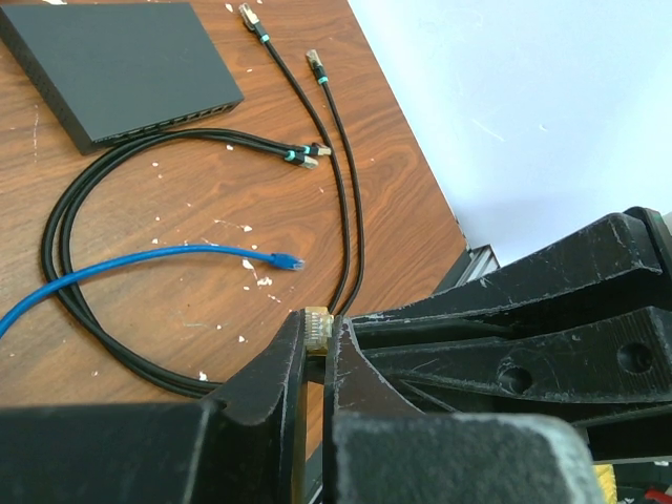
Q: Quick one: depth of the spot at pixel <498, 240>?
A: ~74.9cm
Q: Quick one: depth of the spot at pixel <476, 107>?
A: ~66.8cm
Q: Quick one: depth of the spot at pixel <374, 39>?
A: ~68.1cm
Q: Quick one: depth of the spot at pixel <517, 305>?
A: ~13.6cm
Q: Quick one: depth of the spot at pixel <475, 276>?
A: ~70.2cm
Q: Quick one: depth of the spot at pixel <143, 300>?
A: ~30.5cm
